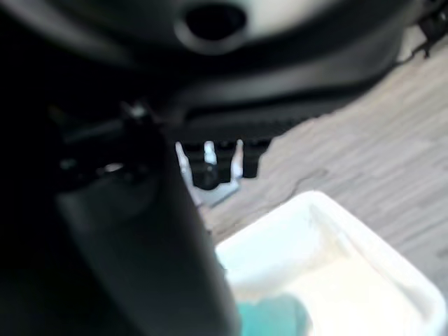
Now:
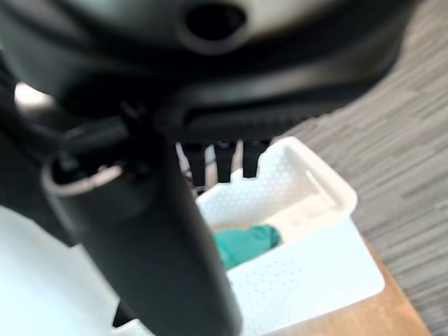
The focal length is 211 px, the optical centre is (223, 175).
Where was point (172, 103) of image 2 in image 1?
on the gripper
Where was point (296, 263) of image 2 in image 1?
out of view
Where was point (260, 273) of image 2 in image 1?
out of view
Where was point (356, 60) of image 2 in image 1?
on the gripper
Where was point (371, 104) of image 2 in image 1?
[384, 151]
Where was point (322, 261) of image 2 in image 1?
out of view
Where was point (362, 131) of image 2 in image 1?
[379, 179]
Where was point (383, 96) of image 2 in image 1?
[396, 144]
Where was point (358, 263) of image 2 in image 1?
out of view
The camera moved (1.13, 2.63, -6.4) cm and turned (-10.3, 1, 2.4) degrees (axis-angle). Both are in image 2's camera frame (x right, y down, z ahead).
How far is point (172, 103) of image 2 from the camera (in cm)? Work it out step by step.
Same point in image 1: it moves with the camera, so can't triangulate
Depth: about 4.9 cm
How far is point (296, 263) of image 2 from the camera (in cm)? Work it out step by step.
Same point in image 1: out of view, so can't triangulate
Depth: about 20.1 cm
